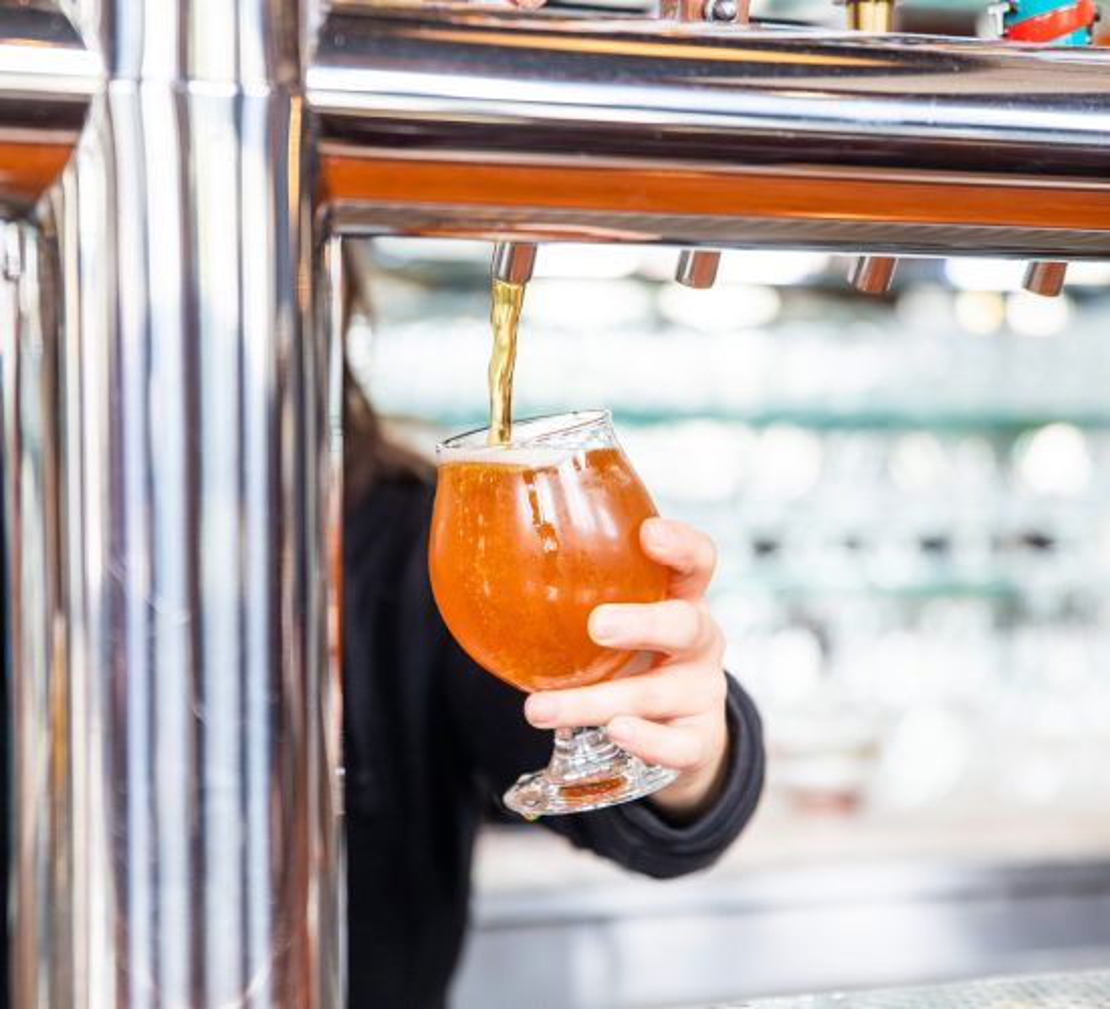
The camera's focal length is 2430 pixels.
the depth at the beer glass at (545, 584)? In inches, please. The depth is 36.4 inches.
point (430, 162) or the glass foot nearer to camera It looks like point (430, 162) is nearer.
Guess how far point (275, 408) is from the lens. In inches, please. Looks like 27.0 inches.
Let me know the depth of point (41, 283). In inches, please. Approximately 27.3 inches.
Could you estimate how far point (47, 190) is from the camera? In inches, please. Close to 27.0 inches.
